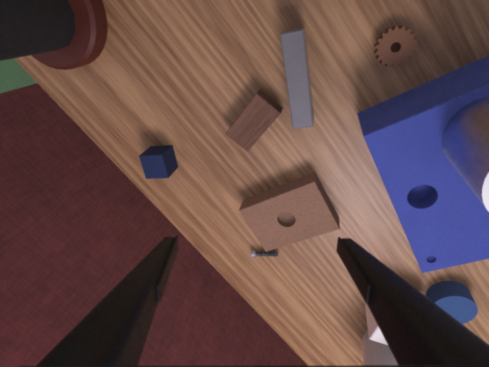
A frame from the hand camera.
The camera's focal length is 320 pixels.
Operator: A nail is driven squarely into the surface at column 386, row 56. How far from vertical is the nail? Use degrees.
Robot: about 0°
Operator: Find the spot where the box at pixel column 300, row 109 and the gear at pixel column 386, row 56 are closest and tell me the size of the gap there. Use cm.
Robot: about 5.0 centimeters
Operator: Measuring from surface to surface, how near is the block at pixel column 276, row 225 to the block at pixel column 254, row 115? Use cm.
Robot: about 5.1 centimeters
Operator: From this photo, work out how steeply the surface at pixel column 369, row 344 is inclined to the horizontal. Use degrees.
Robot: about 88°
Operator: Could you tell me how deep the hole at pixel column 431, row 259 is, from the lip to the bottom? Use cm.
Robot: about 0.3 centimeters
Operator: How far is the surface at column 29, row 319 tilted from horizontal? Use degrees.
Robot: about 90°
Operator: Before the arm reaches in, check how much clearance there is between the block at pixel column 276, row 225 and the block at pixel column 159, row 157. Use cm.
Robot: about 7.8 centimeters
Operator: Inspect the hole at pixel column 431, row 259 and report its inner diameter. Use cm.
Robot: about 0.7 centimeters
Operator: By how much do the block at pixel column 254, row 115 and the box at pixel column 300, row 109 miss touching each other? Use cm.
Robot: about 0.9 centimeters
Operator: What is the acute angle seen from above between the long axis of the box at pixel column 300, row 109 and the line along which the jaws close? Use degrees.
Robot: about 77°
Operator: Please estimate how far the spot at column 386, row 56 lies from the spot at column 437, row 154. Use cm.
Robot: about 8.3 centimeters
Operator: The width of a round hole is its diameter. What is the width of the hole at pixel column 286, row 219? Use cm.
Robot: about 1.8 centimeters
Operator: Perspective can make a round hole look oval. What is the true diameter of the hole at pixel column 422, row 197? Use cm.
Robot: about 2.1 centimeters
